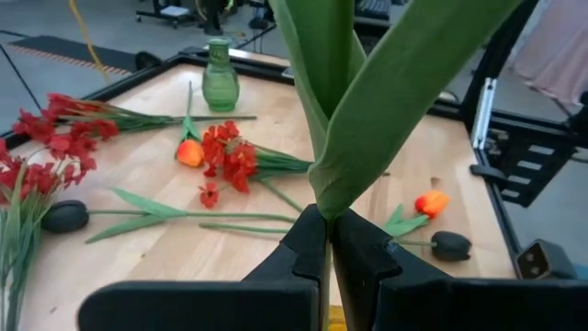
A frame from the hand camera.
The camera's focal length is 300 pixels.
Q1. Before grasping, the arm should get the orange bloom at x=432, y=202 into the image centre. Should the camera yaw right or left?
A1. Right.

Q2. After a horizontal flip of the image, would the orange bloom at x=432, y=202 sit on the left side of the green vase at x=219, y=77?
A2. Yes.

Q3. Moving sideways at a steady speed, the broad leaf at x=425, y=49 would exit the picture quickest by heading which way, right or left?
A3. Right.

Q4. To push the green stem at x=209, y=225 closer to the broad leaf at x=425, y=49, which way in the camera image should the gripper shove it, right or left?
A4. Right.

